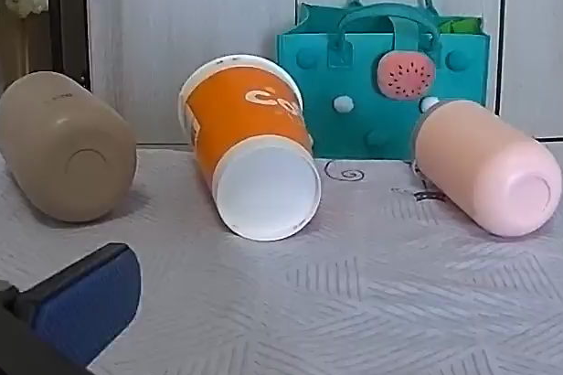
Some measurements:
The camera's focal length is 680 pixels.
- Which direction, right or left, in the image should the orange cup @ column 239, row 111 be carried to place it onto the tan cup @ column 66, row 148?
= left
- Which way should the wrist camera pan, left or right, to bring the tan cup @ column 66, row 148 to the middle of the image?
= left
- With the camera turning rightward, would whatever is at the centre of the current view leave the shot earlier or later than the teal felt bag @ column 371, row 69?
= earlier
